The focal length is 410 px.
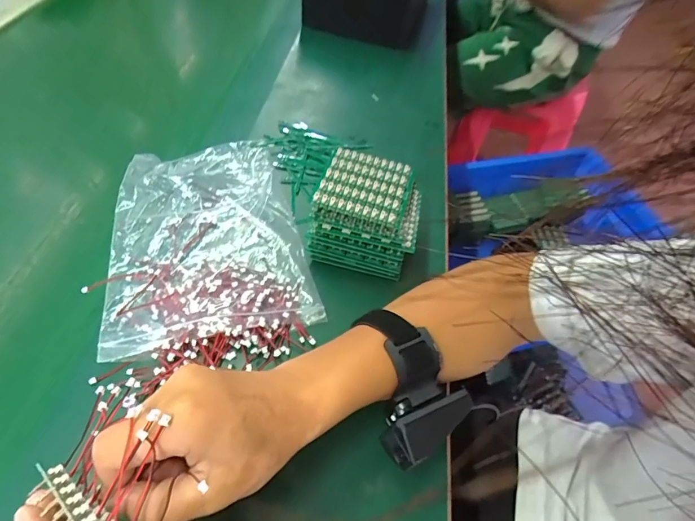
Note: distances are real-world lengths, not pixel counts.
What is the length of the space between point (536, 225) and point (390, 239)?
71.1 cm

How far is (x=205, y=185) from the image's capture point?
43.8cm

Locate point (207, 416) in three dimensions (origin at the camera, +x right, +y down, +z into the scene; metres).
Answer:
(-0.070, 0.078, 0.204)

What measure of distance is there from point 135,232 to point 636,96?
1685 mm

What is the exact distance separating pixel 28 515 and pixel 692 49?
1.95 m

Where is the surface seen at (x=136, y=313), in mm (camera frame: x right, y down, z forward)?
(-177, 45, 342)

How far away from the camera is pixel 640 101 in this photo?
144.2cm

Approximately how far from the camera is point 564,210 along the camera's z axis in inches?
38.02

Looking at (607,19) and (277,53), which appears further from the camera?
(607,19)

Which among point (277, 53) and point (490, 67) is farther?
point (490, 67)

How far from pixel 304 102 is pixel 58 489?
0.50 m

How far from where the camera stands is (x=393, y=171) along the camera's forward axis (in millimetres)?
390

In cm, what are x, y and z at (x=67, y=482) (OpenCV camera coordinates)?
(-13.5, 10.7, 19.8)

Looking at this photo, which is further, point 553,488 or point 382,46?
point 382,46

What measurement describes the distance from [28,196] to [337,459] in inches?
23.94

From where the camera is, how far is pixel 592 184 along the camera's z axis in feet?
3.25

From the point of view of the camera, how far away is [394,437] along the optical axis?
27.0cm

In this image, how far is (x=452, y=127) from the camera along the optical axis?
1.35 metres

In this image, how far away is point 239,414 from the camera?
0.709 ft

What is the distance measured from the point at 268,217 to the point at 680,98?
172.0 centimetres

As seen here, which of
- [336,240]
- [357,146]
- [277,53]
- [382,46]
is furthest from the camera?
[382,46]

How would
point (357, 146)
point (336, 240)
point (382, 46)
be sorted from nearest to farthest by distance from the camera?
point (336, 240)
point (357, 146)
point (382, 46)

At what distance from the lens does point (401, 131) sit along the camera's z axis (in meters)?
0.58
